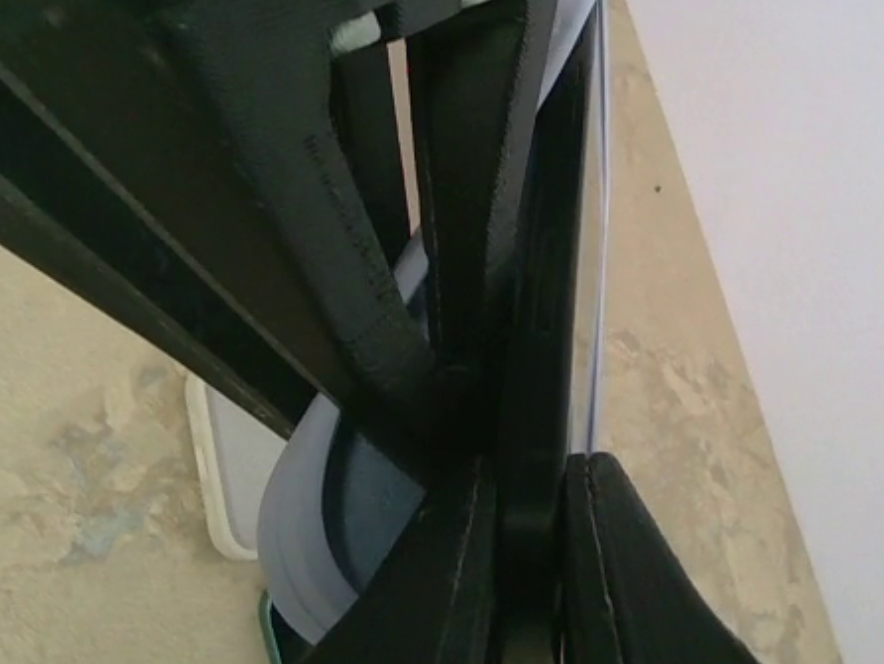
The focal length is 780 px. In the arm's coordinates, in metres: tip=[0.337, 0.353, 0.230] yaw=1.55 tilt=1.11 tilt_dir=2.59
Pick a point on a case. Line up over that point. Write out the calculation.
Case: pixel (337, 540)
Going straight down, the gripper lands at: (25, 539)
Offset right in the image ≈ -0.019 m, ignoring height (the point only appears right of the landing spot because of the viewpoint)
Offset up in the image ≈ -0.005 m
Image right, in the arm's axes = (cos(yaw), sin(yaw)) = (cos(1.55), sin(1.55)) = (0.021, 1.000)
Image up, in the arm's axes = (-sin(yaw), cos(yaw)) = (-1.000, 0.021)
Move = offset right × image right + offset up × image up = -0.019 × (0.021, 1.000) + (-0.005) × (-1.000, 0.021) = (0.005, -0.019) m
Target = tip + move = (0.337, 0.353) + (0.005, -0.019) = (0.342, 0.334) m
Distance to move = √(0.005² + (-0.019)²) = 0.01965 m
Lined up already (within 0.02 m)? 0.01965 < 0.02, so yes
